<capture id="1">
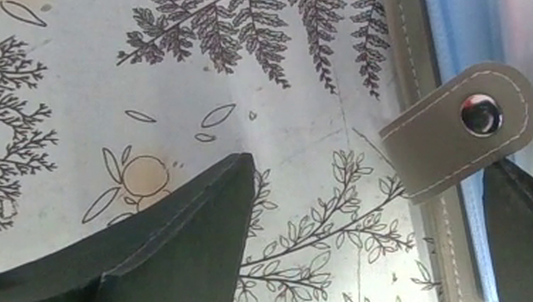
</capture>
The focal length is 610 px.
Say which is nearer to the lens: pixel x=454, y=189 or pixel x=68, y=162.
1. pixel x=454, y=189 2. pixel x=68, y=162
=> 2
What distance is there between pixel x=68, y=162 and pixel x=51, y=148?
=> 0.5 cm
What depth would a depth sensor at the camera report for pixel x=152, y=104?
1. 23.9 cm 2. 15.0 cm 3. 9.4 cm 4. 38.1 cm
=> 2
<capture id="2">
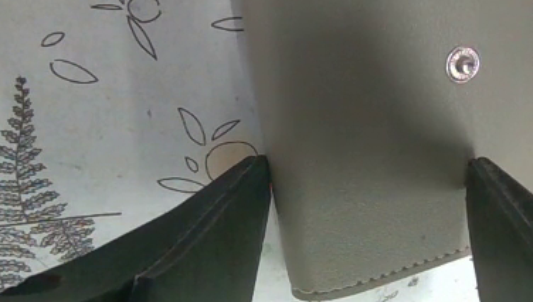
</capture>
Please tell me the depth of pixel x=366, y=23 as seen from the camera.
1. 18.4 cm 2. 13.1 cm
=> 2
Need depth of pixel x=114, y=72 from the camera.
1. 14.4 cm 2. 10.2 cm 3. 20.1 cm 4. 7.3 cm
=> 1
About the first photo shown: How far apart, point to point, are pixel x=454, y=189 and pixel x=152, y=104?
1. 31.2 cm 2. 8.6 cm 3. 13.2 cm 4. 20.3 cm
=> 2
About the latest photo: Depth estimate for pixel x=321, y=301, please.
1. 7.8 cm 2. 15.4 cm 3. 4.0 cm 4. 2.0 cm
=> 2
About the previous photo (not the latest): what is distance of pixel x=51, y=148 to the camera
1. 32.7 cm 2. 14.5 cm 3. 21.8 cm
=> 2
